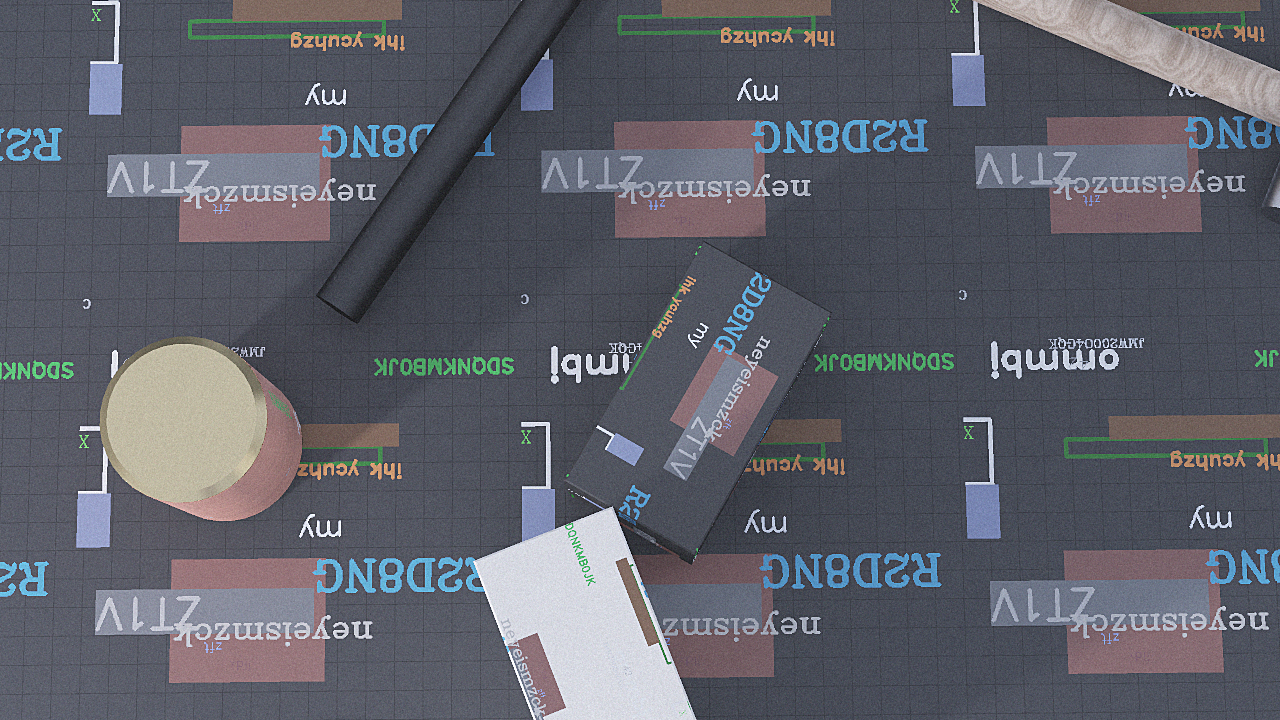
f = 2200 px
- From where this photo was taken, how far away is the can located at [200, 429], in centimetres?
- 97 centimetres
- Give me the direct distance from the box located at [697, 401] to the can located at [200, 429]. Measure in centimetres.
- 22 centimetres
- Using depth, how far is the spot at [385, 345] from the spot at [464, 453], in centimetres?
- 7 centimetres
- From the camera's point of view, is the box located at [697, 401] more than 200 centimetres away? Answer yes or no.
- No
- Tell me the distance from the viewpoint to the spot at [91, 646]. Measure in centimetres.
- 106 centimetres
